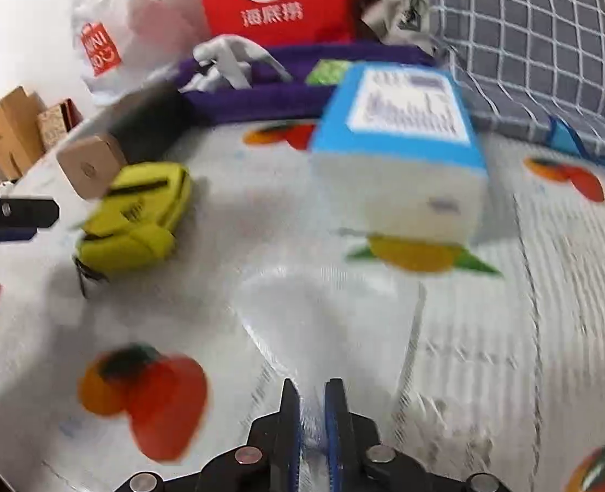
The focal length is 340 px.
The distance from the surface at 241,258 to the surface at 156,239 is 5 centimeters.
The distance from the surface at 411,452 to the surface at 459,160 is 13 centimeters.
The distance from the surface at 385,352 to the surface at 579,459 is 11 centimeters.
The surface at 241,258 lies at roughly 19 centimeters from the camera.
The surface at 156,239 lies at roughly 19 centimeters from the camera.
